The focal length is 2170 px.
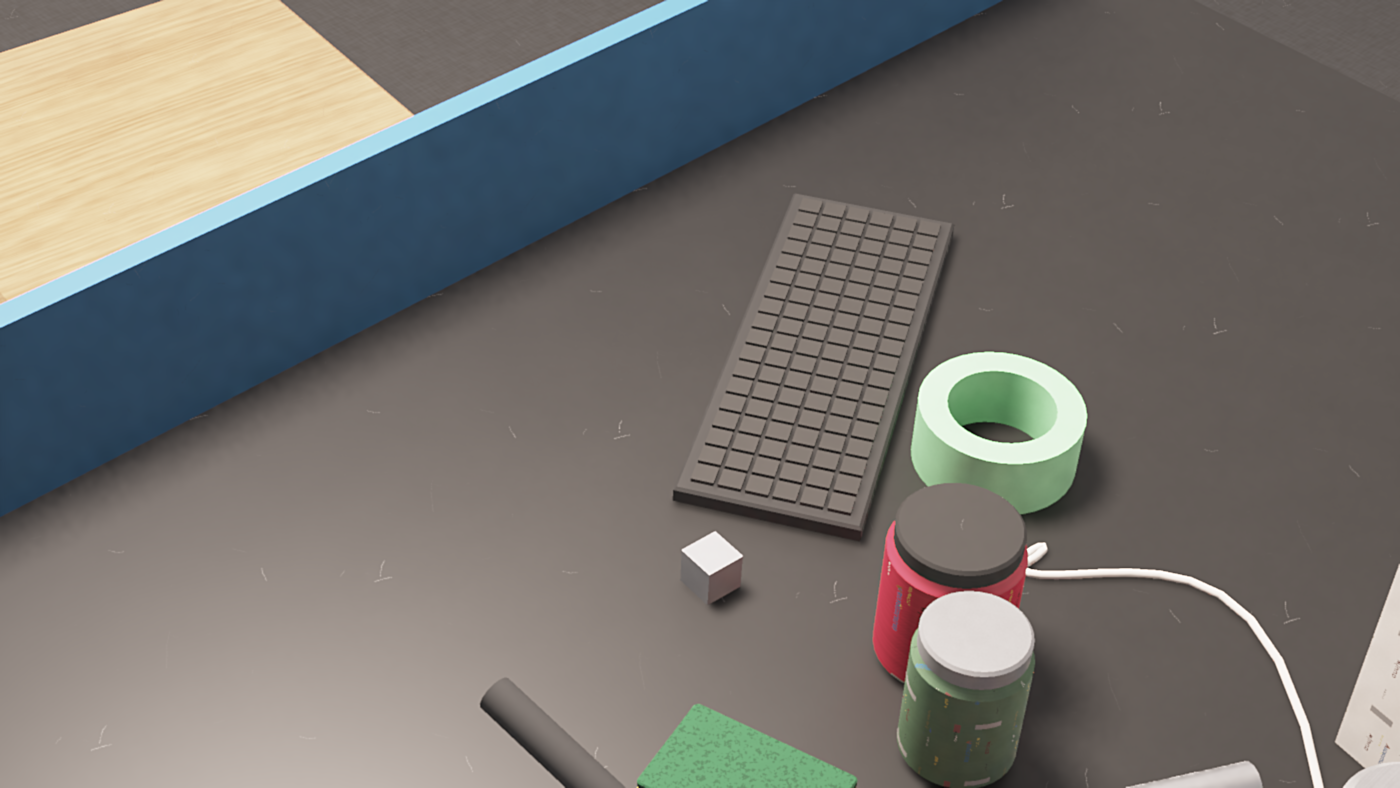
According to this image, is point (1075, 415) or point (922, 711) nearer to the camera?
point (922, 711)

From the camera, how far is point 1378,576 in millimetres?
1446

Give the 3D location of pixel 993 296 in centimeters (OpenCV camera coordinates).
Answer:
(22.4, -7.5, 165.6)

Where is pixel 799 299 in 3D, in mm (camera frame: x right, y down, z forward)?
(74, -70, 1616)

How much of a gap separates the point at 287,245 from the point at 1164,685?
657 mm

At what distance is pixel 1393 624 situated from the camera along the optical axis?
4.114 ft

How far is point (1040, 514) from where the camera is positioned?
1.477m

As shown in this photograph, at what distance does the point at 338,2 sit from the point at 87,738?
1.942 meters

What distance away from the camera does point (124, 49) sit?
6.960ft

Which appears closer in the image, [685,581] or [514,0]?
[685,581]

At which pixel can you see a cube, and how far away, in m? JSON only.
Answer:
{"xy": [711, 568], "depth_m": 1.386}

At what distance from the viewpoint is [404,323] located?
160.2 cm

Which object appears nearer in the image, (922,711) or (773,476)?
(922,711)

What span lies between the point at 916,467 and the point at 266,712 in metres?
0.476

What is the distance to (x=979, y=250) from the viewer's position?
1700mm

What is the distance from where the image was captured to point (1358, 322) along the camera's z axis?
165.1 cm

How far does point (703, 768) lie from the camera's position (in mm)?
1251

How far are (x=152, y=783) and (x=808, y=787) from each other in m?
0.385
